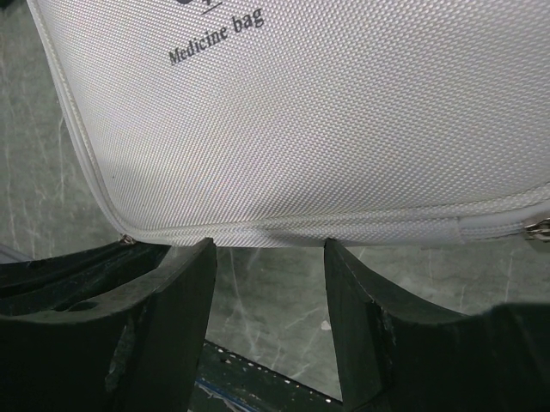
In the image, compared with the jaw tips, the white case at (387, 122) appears higher.
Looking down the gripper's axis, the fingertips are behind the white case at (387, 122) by 1.6 centimetres.
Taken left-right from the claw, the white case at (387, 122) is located 4.2 centimetres right.
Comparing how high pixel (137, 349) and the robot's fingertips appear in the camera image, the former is lower.
